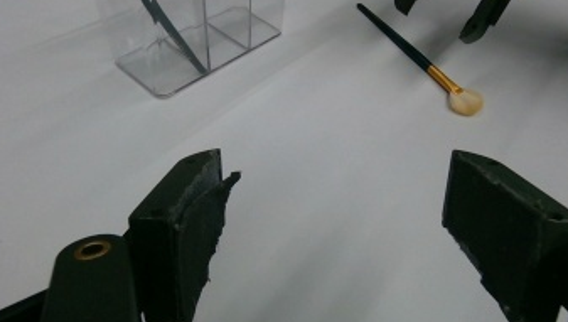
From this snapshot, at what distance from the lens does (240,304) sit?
0.179 m

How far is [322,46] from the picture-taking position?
12.25 inches

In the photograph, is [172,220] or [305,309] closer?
[172,220]

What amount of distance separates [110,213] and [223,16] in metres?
0.145

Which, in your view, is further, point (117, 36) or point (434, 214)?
point (117, 36)

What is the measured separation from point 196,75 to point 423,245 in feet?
0.626

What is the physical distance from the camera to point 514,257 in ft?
0.235

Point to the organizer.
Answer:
(225,26)

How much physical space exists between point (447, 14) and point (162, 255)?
39.0 centimetres

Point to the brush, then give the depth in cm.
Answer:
(418, 54), 30.6 cm

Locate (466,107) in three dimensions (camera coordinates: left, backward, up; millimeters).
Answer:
(-139, -271, 41)

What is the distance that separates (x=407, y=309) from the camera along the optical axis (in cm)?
18.3

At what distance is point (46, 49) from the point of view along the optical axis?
10.95 inches

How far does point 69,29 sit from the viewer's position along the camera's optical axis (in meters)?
0.295

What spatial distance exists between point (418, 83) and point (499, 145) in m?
0.079

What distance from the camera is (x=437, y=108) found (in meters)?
0.276

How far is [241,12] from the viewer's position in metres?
0.262

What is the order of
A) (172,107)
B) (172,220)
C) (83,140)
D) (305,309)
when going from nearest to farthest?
(172,220) → (305,309) → (83,140) → (172,107)

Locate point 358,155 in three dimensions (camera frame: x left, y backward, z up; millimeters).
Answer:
(-49, -241, 3)
